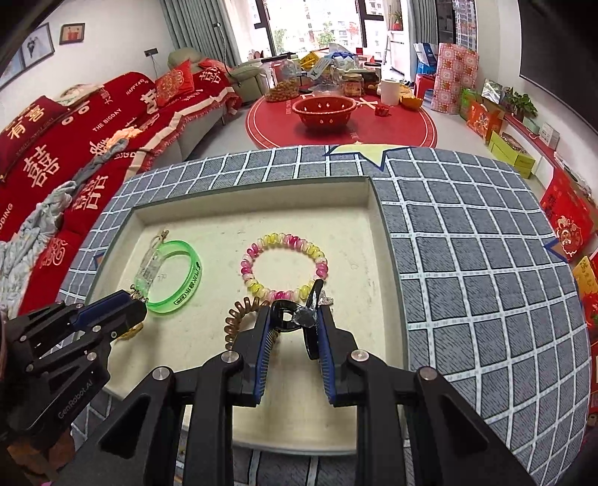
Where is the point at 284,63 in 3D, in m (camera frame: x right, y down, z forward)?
(-0.042, -0.947, 0.844)

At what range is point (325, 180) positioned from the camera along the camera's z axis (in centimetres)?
20.0

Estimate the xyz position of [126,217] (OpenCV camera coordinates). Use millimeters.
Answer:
(-209, -47, 231)

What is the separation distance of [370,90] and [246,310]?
38.35 inches

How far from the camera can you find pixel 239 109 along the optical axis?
1891mm

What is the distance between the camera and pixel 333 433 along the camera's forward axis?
111 mm

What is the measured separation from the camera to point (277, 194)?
0.704ft

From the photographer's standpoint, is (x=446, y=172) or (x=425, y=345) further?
(x=446, y=172)

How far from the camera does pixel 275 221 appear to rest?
0.722 feet

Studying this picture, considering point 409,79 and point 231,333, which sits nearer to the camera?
point 231,333

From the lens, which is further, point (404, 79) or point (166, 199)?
point (404, 79)

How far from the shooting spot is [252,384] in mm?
65

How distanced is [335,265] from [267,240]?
0.062 m

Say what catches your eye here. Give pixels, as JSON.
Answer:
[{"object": "black hair clip", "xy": [286, 316]}]

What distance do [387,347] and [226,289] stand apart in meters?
0.132

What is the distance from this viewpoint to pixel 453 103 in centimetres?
141.7

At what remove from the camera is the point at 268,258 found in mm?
195

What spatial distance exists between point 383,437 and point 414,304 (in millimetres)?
134
